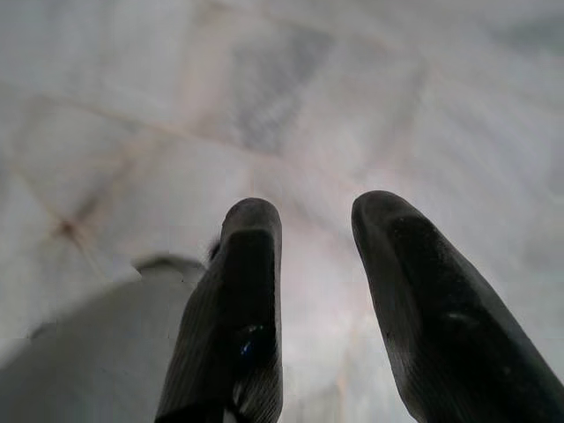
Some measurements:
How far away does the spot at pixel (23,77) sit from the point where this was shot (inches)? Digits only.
32.1
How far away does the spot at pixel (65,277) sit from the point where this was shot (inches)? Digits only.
24.6
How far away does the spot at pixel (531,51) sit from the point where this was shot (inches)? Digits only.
31.9
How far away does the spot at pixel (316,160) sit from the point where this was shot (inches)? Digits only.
25.0
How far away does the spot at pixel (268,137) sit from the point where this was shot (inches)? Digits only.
25.1
